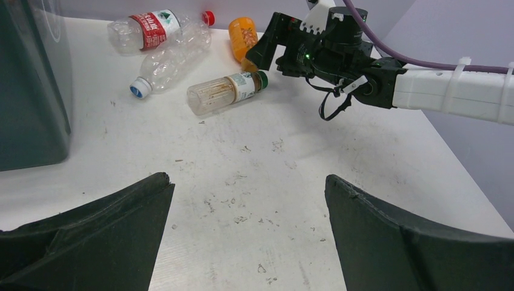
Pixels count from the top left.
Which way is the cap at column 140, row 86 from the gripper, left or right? Left.
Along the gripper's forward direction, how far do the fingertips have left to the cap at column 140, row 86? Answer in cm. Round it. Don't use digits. Twenty-eight centimetres.
